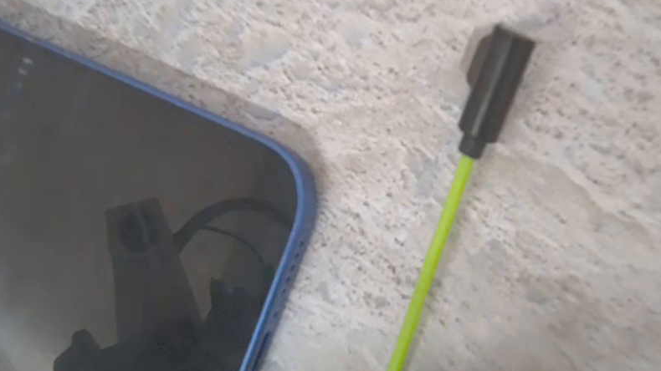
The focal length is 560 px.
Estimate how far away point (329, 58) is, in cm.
11.5
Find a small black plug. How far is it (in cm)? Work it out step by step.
Pixel: (502, 57)
Edges: (463, 153), (512, 31)
Size in pixels = √((512 - 463)² + (153 - 31)²) = 131 px
Actual size ≈ 2.3 cm
Depth = focal length · actual size / size in pixels = 560 · 2.3 / 131 = 9.8 cm
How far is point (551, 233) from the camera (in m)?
0.10
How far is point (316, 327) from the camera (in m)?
0.11
